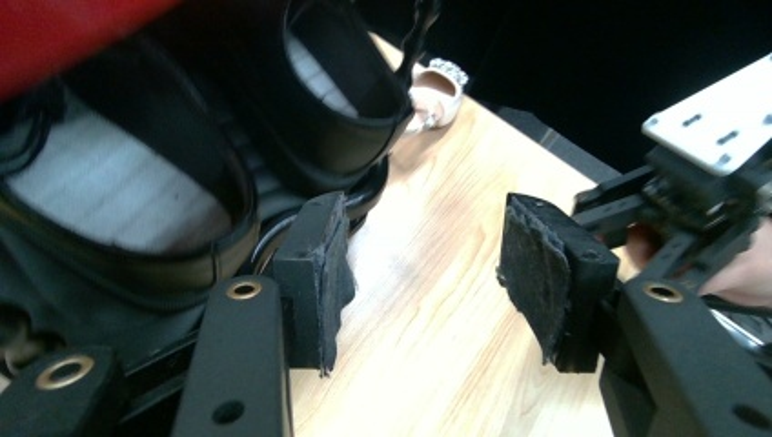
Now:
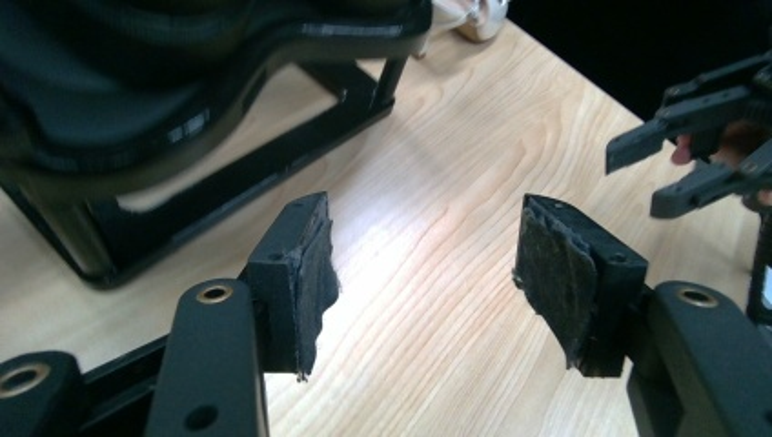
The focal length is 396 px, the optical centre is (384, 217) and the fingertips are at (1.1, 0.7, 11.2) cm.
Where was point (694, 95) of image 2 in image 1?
[599, 203]
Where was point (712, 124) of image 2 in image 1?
[618, 226]
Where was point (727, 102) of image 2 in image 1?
[625, 211]
